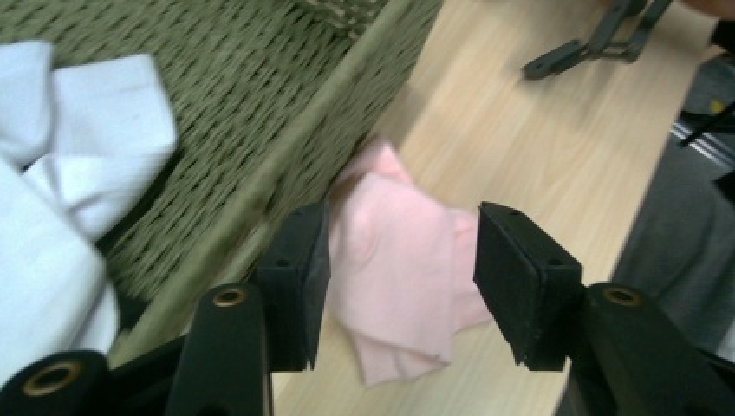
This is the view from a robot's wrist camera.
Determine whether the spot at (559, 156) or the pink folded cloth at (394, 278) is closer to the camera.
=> The pink folded cloth at (394, 278)
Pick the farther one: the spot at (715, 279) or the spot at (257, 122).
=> The spot at (715, 279)
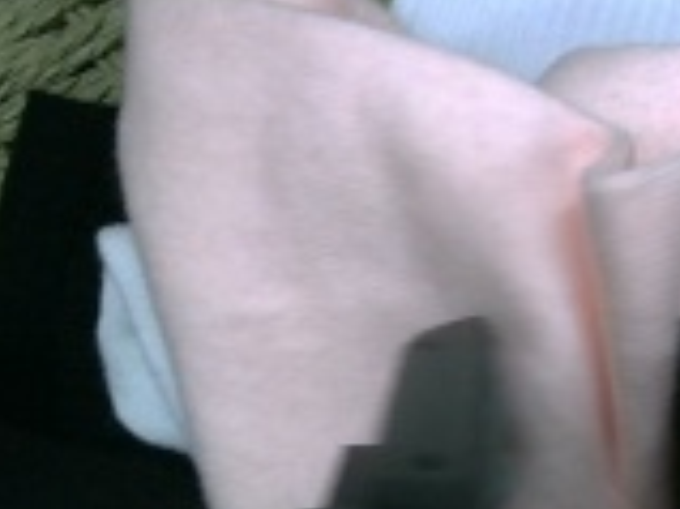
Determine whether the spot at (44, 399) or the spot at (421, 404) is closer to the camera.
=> The spot at (421, 404)
